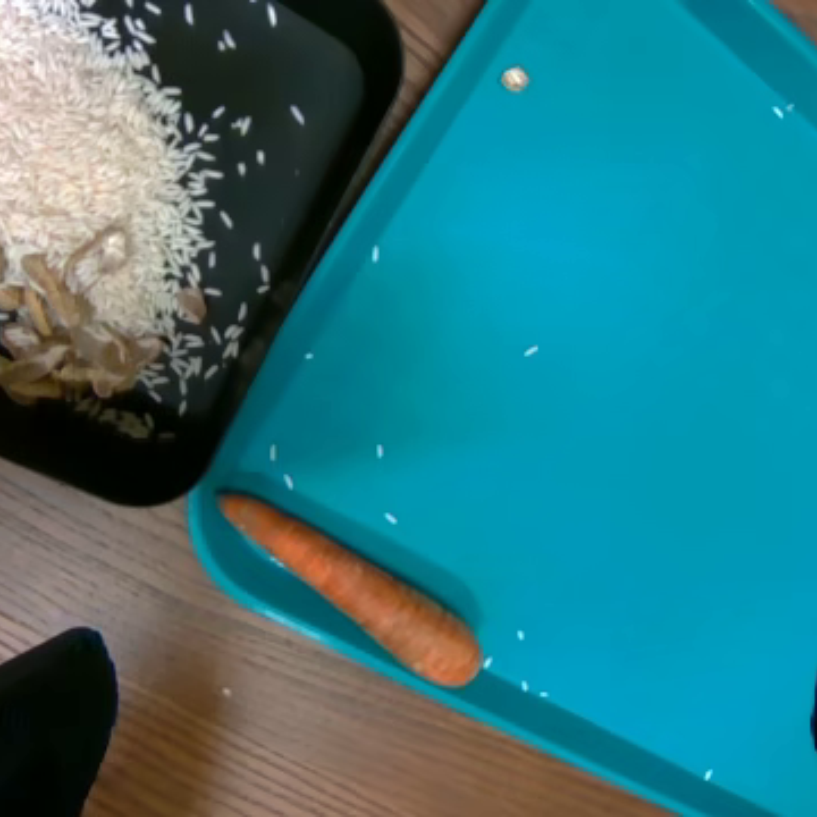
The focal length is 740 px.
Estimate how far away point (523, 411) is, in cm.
30.4
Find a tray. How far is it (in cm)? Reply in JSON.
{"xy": [688, 393], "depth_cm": 31.6}
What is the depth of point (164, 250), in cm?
26.4
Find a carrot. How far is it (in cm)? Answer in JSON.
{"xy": [398, 613], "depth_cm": 29.3}
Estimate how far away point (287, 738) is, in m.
0.326
